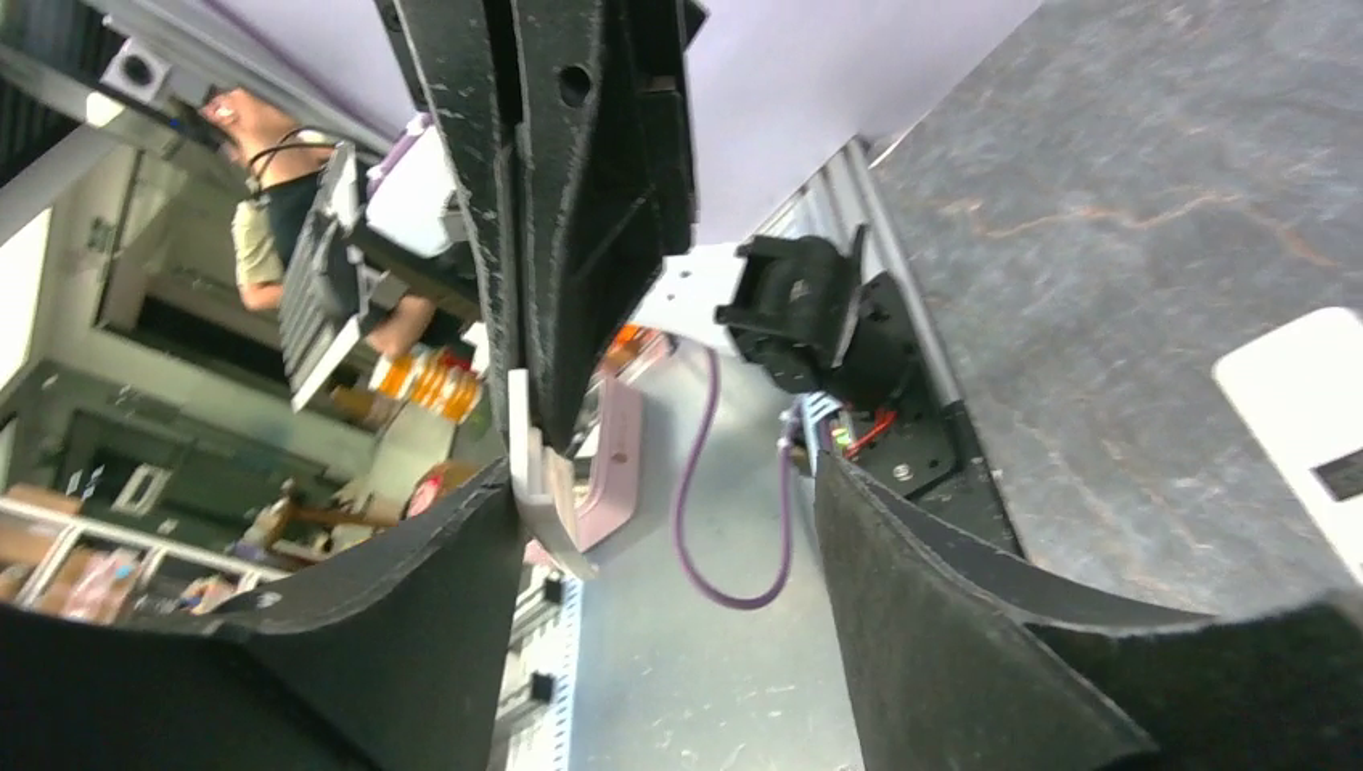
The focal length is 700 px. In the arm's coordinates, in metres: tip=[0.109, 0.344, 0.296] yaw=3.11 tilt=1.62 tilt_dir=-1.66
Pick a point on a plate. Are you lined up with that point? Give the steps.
Plate: at (539, 466)
Going straight down, the gripper lands at: (1216, 739)
Gap right in the image ~ -0.015 m
Gap up in the image ~ -0.002 m
Image right, in the arm's axes = (cos(yaw), sin(yaw)) = (cos(3.11), sin(3.11)) = (-1.000, 0.032)
Image up, in the arm's axes = (-sin(yaw), cos(yaw)) = (-0.032, -1.000)
Move = gap right * image right + gap up * image up = -0.015 * (-1.000, 0.032) + (-0.002) * (-0.032, -1.000) = (0.015, 0.002) m
New position = tip + move = (0.109, 0.344) + (0.015, 0.002) = (0.124, 0.346) m
Length of the move = sqrt(0.015**2 + 0.002**2) = 0.015 m
Lined up (within 0.02 m)? 0.015 < 0.02, so yes
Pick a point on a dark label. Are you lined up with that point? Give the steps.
Dark label: at (1344, 474)
Going straight down, the gripper lands at: (1216, 739)
Gap right in the image ~ 0.091 m
Gap up in the image ~ 0.071 m
Image right, in the arm's axes = (cos(yaw), sin(yaw)) = (cos(3.11), sin(3.11)) = (-1.000, 0.032)
Image up, in the arm's axes = (-sin(yaw), cos(yaw)) = (-0.032, -1.000)
Move = gap right * image right + gap up * image up = 0.091 * (-1.000, 0.032) + 0.071 * (-0.032, -1.000) = (-0.093, -0.068) m
New position = tip + move = (0.109, 0.344) + (-0.093, -0.068) = (0.016, 0.276) m
Length of the move = sqrt((-0.093)**2 + (-0.068)**2) = 0.115 m
Lined up (within 0.02 m)? 0.115 >= 0.02, so no
